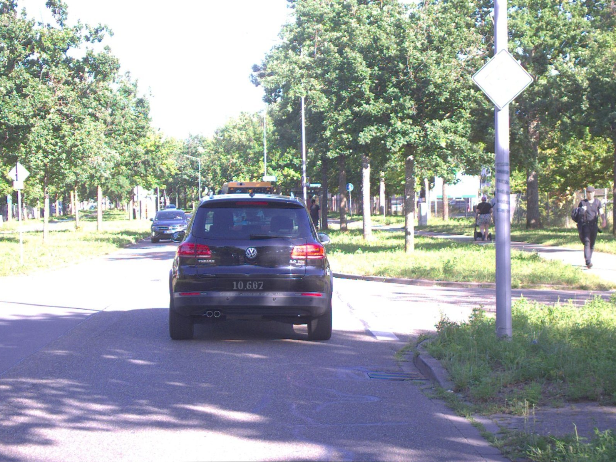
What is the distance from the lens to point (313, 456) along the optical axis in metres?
8.23

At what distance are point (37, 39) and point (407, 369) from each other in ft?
101

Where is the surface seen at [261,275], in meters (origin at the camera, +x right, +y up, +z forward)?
(-0.48, -0.46, 13.81)

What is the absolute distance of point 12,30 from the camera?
131 feet

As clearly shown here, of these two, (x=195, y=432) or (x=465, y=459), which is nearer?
(x=465, y=459)

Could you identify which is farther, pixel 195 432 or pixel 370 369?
pixel 370 369

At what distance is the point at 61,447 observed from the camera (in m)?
8.46

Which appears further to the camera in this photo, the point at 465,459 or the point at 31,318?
the point at 31,318

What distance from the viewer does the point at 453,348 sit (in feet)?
42.7

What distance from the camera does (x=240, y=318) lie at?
13.9 metres

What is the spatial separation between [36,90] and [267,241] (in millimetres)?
27507

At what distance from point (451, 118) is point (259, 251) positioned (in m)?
21.2

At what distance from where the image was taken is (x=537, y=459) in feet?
25.8

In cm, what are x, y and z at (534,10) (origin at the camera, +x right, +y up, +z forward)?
(848, 817, 4947)

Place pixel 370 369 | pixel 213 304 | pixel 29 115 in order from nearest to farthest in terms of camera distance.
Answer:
pixel 370 369, pixel 213 304, pixel 29 115

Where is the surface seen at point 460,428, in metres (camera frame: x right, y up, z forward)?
(1.08, -1.39, 9.35)

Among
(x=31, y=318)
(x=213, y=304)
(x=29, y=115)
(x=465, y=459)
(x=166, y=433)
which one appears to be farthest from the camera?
(x=29, y=115)

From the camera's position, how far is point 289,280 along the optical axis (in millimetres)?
13877

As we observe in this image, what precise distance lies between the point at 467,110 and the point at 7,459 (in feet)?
93.6

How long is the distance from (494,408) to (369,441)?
152cm

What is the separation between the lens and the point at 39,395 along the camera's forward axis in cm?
1078

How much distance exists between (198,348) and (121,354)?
0.91 meters

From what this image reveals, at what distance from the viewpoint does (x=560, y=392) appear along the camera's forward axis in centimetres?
1043
